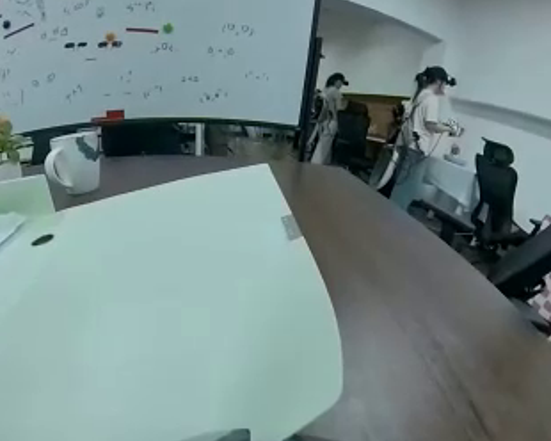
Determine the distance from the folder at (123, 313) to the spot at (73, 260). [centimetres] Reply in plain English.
As the crow flies, the folder at (123, 313) to the spot at (73, 260) is 9.6 cm.
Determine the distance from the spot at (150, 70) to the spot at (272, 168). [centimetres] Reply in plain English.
As the crow flies, the spot at (150, 70) to the spot at (272, 168) is 56.8 cm.
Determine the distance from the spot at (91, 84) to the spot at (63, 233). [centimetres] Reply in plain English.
As the crow flies, the spot at (91, 84) to the spot at (63, 233) is 82.9 cm.
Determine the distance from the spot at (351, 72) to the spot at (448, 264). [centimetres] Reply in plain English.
As the crow flies, the spot at (351, 72) to the spot at (448, 264) is 445.5 cm.
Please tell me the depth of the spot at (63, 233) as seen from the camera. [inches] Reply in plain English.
Looking through the camera, the spot at (63, 233) is about 9.5 in away.
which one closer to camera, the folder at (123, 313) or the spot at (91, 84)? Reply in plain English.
Between the folder at (123, 313) and the spot at (91, 84), the one more in the foreground is the folder at (123, 313).
